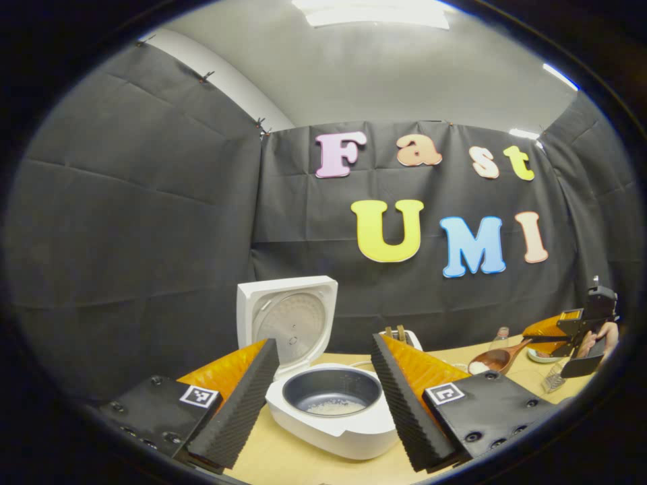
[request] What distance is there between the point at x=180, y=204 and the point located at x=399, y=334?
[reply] 94.3 centimeters
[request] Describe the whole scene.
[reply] A white rice cooker with its lid open sits on a light-coloured table, between the two dark and orange jaws of a gripper. Another gripper on the right is near a wooden spoon. Black cloth hangs behind the table, with colourful letters spelling "Fast UMI" on it.
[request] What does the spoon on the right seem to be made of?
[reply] It looks like wood.
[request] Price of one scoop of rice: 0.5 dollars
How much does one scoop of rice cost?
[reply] One scoop of rice costs 0.5 dollars.
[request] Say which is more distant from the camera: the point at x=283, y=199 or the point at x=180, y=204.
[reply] the point at x=283, y=199
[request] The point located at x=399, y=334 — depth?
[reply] 60.7 centimeters
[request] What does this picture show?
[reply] It shows a wide-angle view past a gripper's jaws of an open rice cooker on a table, in front of a black backdrop with colourful letters.
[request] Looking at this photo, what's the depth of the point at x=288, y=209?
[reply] 111.1 centimeters
